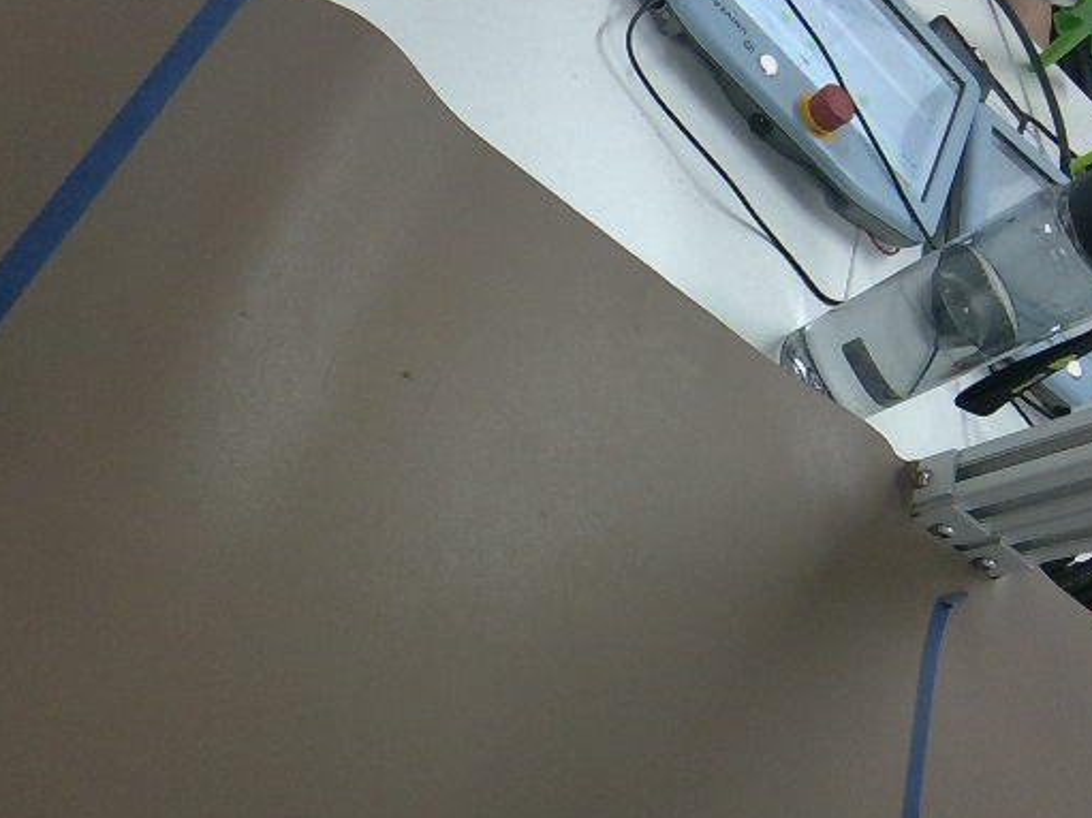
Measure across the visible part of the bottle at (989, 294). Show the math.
Physical size ≈ 6.6 cm
Edges: (961, 238), (1018, 350)
Apparent size = √((1018 − 961)² + (350 − 238)²) = 126 px
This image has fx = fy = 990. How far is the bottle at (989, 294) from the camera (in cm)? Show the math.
Distance = focal length × physical size / apparent size = 990 × 6.6 / 126 = 51.9 cm
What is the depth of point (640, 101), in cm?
63.3
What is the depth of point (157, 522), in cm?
28.9
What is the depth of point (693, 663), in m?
0.378
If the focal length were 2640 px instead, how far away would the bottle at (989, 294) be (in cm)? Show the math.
Distance = focal length × physical size / apparent size = 2640 × 6.6 / 126 = 138.3 cm
